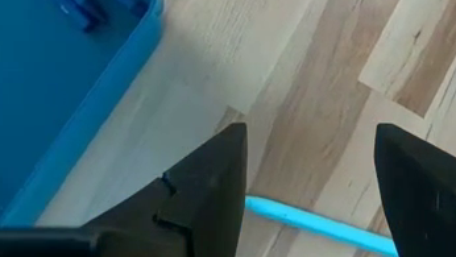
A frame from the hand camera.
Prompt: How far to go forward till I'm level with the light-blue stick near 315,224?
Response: 9.3cm

